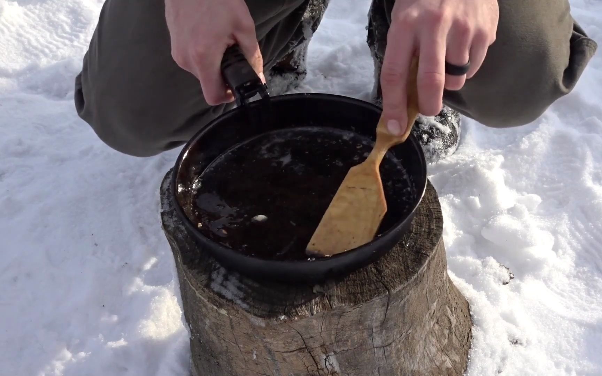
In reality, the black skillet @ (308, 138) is two hundred sixty-five millimetres wide.
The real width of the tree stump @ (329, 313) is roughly two hundred ninety-eight millimetres.
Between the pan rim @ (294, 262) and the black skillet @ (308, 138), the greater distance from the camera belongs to the black skillet.
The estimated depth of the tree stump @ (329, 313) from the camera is seven hundred forty millimetres.
